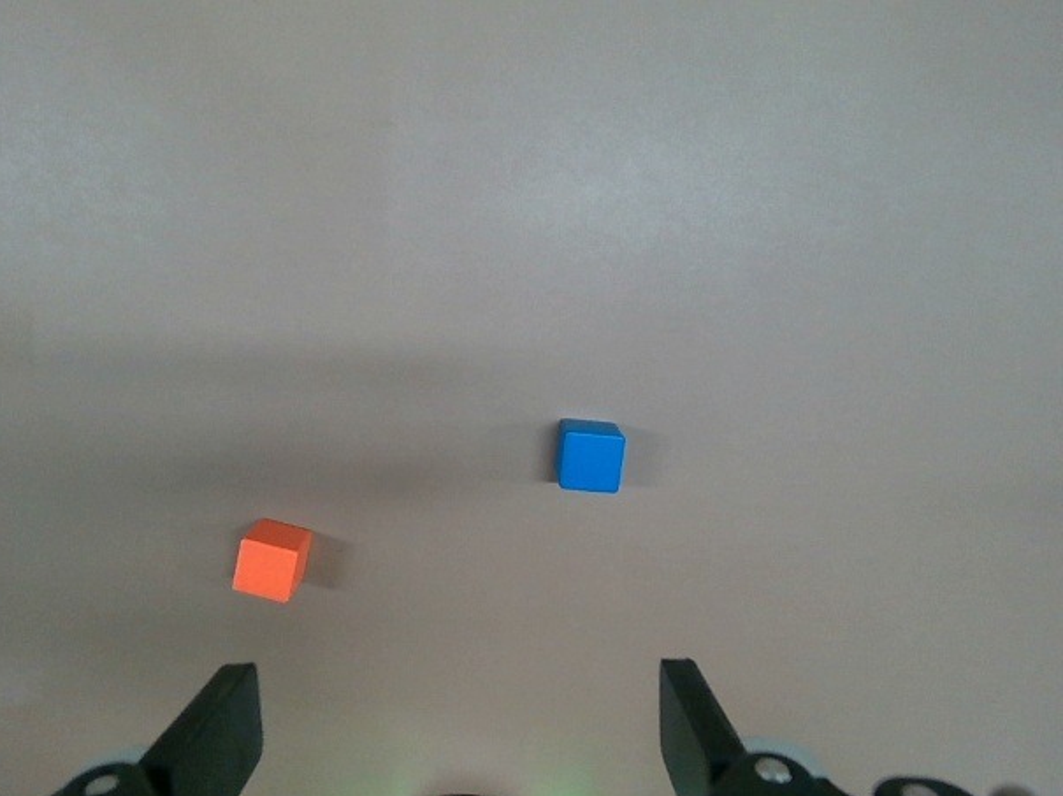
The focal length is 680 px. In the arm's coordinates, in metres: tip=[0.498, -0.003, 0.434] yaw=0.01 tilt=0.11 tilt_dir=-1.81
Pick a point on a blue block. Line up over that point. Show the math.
Blue block: at (592, 447)
Spot straight below the gripper: (501, 381)
Error right in the image: about 0.075 m
Error up in the image: about -0.047 m
Image right, in the arm's axes = (cos(yaw), sin(yaw)) = (cos(0.01), sin(0.01)) = (1.000, 0.010)
Image up, in the arm's axes = (-sin(yaw), cos(yaw)) = (-0.010, 1.000)
Move = error right * image right + error up * image up = 0.075 * (1.000, 0.010) + (-0.047) * (-0.010, 1.000) = (0.075, -0.046) m
New position = tip + move = (0.498, -0.003) + (0.075, -0.046) = (0.573, -0.049) m
Length of the move = sqrt(0.075^2 + (-0.046)^2) = 0.088 m
Lined up before the move (within 0.02 m)? 0.088 >= 0.02, so no
